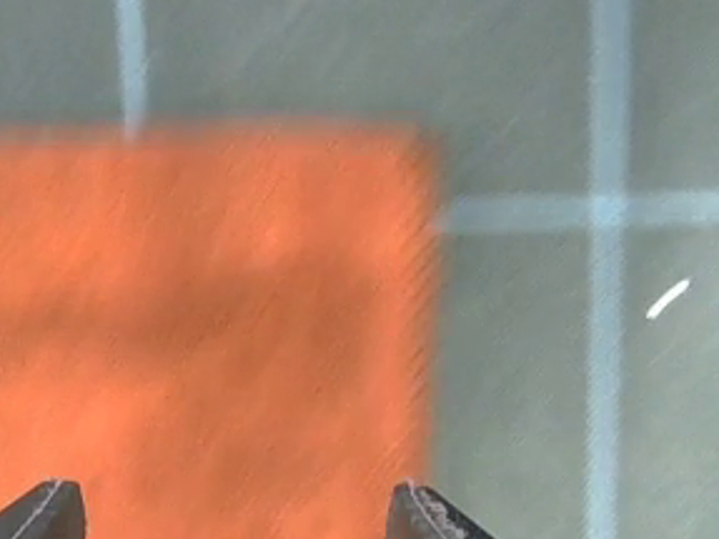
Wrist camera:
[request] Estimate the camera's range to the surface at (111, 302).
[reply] 0.216 m.
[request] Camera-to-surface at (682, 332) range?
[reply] 0.222 m.
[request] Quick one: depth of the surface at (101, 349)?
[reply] 0.216 m.
